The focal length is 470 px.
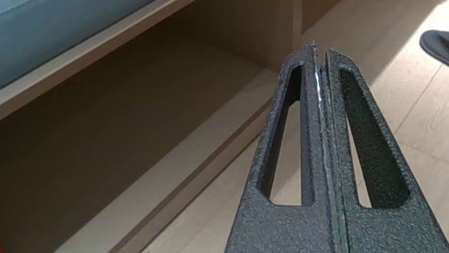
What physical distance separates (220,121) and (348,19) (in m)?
0.628

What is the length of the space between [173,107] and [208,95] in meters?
0.079

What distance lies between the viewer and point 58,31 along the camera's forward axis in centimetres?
58.9

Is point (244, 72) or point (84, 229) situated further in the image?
point (244, 72)

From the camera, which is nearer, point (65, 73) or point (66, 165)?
point (65, 73)

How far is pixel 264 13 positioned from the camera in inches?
40.41

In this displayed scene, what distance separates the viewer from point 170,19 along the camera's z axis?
1.247 meters

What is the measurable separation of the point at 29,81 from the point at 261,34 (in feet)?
2.010

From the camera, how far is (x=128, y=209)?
2.858 ft

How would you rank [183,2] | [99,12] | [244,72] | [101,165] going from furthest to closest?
[244,72] → [101,165] → [183,2] → [99,12]

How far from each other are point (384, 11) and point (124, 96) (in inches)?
33.28

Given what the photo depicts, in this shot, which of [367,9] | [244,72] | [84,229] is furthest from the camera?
[367,9]

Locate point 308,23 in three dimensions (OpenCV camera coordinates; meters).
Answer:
(0.258, -0.313, 1.384)

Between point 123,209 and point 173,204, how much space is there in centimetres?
9.0

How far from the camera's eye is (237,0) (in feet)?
3.459

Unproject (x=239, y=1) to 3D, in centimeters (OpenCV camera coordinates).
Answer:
(3.7, -28.8, 105.4)

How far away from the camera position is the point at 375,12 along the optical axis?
140.4cm

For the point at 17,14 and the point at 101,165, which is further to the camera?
the point at 101,165

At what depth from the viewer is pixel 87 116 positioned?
104.8cm

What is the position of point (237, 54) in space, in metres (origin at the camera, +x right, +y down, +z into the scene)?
(0.037, -0.180, 1.163)

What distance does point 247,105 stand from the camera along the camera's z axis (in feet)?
3.376

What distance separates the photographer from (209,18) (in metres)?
1.157

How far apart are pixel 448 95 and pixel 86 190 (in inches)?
33.69
